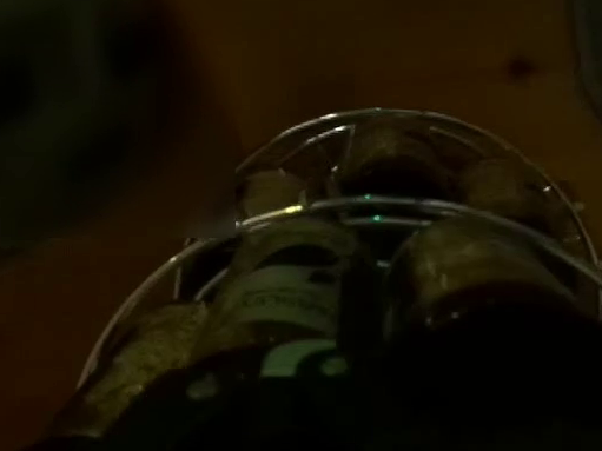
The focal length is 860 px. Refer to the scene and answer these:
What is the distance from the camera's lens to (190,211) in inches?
15.84

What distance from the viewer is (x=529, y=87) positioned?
1.199 ft

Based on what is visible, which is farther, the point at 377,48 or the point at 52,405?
the point at 52,405

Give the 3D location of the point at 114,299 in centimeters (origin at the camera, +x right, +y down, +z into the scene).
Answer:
(-8.9, 3.6, 42.2)

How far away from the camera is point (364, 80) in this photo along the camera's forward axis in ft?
1.22

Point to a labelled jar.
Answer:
[289,290]

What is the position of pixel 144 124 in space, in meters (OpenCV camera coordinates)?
(-0.062, -0.040, 0.345)

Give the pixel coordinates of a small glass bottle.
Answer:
[471,262]

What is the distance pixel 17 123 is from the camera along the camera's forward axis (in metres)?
0.24

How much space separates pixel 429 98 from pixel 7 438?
0.28 meters

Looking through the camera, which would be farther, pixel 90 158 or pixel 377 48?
pixel 377 48

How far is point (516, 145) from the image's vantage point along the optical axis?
376mm

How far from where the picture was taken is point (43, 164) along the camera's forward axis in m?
0.27

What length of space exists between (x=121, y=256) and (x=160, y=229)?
24mm

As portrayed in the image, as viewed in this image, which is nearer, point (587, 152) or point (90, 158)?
point (90, 158)

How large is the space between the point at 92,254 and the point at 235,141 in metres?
0.09

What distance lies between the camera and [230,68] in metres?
0.38

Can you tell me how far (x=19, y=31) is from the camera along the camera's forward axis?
0.856 feet

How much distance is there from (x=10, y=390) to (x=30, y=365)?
1.9 cm
